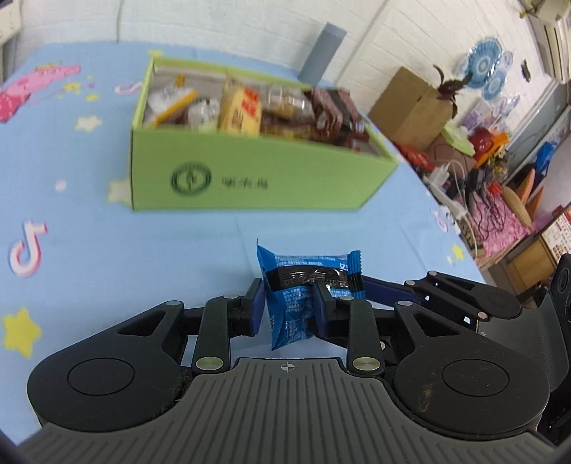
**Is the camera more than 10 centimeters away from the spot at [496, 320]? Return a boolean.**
true

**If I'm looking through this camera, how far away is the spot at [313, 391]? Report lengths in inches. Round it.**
approx. 2 inches

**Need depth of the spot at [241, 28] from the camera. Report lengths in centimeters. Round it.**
approx. 53 centimeters

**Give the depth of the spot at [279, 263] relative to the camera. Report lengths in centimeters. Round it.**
approx. 15 centimeters

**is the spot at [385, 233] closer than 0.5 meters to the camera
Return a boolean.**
true

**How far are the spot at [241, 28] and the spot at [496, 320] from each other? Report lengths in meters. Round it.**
approx. 0.74 meters

